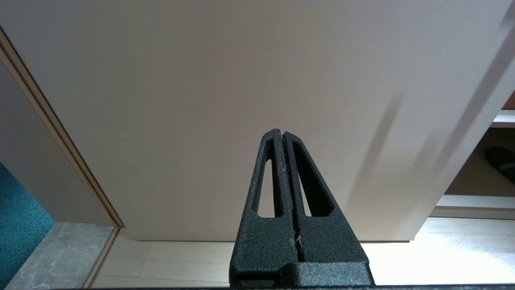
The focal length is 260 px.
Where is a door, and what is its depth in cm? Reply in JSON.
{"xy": [225, 81], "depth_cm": 50.5}
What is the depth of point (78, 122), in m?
0.580
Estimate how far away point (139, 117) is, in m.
0.567
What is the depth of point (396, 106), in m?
0.530
